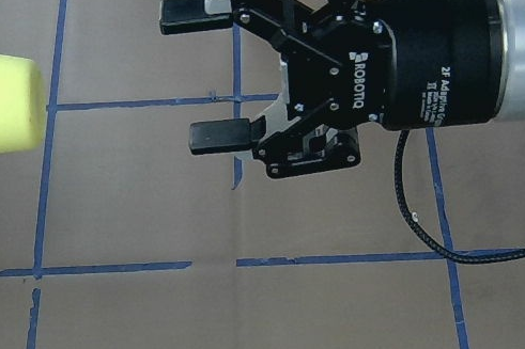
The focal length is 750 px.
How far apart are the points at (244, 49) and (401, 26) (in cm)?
66.2
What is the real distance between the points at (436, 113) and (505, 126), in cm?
60.5
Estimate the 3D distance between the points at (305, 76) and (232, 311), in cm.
47.8
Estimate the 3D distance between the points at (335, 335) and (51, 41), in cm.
57.3
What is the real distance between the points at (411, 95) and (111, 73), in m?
0.695
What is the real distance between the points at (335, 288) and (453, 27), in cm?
50.9
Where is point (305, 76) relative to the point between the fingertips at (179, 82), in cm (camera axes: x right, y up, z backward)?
7.0, -0.1, 1.9
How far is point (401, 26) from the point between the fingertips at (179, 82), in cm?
12.7
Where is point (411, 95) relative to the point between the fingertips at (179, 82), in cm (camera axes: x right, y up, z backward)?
12.2, -1.7, 4.1
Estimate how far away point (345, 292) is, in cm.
86.3
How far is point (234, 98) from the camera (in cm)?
98.1
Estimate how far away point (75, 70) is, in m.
1.010
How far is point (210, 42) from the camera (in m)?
1.030
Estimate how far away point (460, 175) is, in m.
0.913
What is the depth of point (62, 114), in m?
0.977
